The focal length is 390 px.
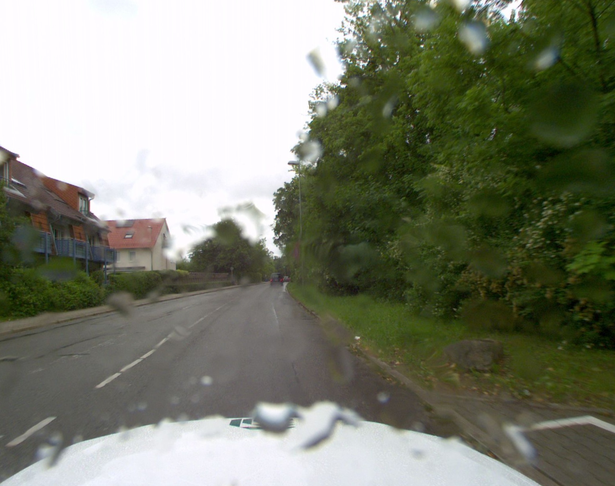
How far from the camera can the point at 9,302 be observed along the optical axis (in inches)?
561

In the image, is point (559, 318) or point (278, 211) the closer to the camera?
point (559, 318)

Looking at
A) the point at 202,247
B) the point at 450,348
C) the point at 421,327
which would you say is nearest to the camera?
the point at 450,348

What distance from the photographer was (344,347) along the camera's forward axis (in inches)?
312

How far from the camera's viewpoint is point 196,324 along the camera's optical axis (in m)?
11.3

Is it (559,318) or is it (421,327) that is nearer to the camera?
(559,318)

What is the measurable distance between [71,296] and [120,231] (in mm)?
34530

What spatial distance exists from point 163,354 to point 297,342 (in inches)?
117

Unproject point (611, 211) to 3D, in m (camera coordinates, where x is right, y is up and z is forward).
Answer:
(4.03, 0.38, 5.89)

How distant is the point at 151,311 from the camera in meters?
17.2

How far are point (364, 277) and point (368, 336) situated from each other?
8995 millimetres

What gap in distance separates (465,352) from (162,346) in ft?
18.9

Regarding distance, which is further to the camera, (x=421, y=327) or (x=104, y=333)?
(x=104, y=333)

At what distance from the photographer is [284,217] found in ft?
169

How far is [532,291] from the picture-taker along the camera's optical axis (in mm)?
6410

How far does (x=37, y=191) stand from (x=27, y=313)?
1327 cm

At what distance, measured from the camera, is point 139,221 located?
170ft

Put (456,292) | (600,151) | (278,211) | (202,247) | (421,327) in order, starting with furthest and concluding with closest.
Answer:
(202,247)
(278,211)
(456,292)
(421,327)
(600,151)

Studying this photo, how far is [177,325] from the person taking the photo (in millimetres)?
11388

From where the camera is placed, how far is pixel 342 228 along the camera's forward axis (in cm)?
1923

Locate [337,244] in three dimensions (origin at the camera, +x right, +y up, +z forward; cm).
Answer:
(134, -12, 1965)

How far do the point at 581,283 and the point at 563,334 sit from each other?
0.91m

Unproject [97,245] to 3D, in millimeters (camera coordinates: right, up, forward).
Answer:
(-17752, -191, 30577)
